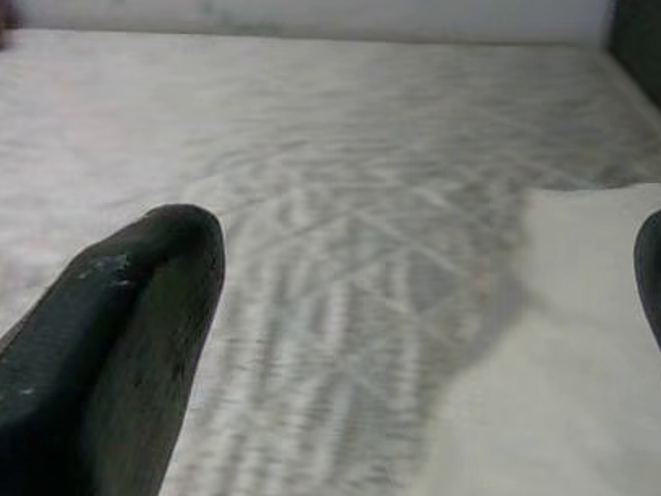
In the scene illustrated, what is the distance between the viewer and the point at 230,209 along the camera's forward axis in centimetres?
81.6

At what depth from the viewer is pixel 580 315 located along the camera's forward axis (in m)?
0.44

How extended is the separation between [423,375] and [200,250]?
0.52 metres

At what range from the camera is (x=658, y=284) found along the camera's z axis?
3.65 inches

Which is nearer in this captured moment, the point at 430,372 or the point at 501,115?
the point at 430,372

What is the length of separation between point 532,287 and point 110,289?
45.9cm

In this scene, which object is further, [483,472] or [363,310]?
[363,310]

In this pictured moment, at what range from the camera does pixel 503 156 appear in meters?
0.91

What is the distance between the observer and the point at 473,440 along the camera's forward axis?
389mm

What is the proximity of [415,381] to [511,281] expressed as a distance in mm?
135

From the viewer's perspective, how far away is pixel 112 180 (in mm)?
880

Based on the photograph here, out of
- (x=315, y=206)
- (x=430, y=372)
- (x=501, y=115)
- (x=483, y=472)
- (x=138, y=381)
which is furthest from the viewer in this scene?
(x=501, y=115)

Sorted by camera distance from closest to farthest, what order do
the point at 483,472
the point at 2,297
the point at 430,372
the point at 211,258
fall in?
the point at 211,258, the point at 483,472, the point at 430,372, the point at 2,297

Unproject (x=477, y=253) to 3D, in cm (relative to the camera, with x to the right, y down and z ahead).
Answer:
(16.5, 0.6, 73.6)

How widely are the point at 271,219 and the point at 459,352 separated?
0.963 ft

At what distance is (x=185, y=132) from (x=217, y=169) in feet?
0.42

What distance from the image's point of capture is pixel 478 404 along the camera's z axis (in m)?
0.41

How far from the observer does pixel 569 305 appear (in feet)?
1.49

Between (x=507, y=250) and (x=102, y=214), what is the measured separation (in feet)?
1.58

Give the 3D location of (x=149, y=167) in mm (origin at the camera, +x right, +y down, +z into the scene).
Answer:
(-241, -108, 905)

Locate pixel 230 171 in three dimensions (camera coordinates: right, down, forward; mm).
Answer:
(-132, -103, 892)

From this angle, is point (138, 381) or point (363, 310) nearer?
point (138, 381)

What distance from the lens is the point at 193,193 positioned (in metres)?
0.85
